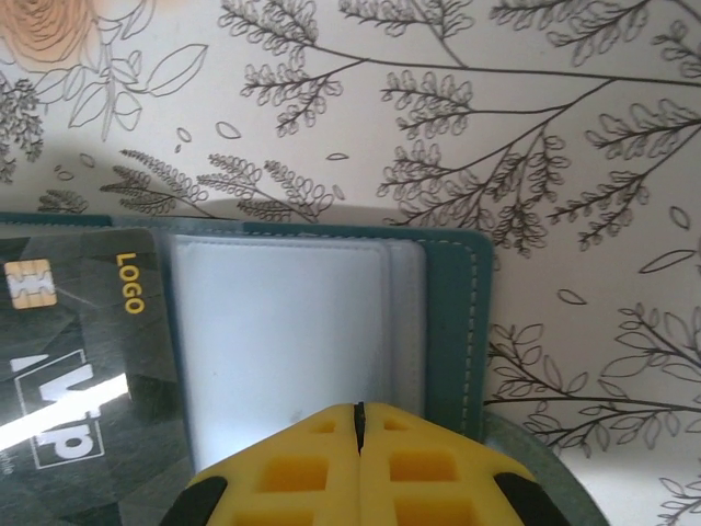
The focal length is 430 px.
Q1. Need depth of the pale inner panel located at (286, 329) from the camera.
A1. about 0.09 meters

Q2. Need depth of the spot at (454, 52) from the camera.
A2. about 0.09 meters

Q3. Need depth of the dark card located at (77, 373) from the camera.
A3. about 0.10 meters

